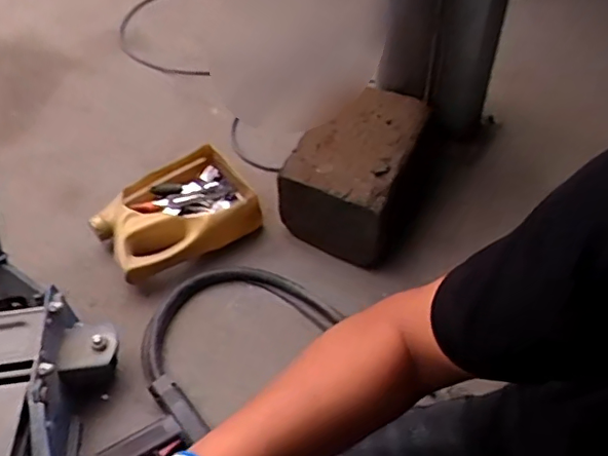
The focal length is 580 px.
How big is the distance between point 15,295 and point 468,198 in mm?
905

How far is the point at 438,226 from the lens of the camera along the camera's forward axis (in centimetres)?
119.5

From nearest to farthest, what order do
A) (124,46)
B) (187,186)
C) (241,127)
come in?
(187,186) < (241,127) < (124,46)

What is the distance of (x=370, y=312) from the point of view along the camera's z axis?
18.27 inches

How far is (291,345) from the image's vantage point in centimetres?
101.7

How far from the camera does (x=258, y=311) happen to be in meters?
1.048

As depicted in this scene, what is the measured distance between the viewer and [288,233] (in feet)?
3.786

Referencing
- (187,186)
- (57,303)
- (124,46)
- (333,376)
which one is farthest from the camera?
(124,46)

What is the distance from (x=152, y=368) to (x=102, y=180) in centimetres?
49.1

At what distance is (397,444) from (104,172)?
94.4 cm

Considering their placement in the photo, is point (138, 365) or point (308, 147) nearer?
point (138, 365)

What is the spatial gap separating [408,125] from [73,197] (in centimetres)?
71.0

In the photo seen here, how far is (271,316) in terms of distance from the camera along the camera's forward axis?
3.420ft

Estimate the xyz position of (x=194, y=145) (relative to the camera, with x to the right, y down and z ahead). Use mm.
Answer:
(-253, -191, 1346)

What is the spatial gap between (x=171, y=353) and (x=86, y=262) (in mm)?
293

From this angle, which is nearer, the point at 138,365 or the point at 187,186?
the point at 138,365

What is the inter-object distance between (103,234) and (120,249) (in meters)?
0.062

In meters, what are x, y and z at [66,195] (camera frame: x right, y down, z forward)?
(-0.499, -0.068, 1.221)

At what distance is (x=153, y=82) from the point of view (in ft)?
4.838

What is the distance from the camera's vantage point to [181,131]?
1.349 m

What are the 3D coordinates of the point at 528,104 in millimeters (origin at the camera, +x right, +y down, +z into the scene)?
(540, -298, 1400)

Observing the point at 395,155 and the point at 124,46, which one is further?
the point at 124,46

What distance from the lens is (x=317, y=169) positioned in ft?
3.422
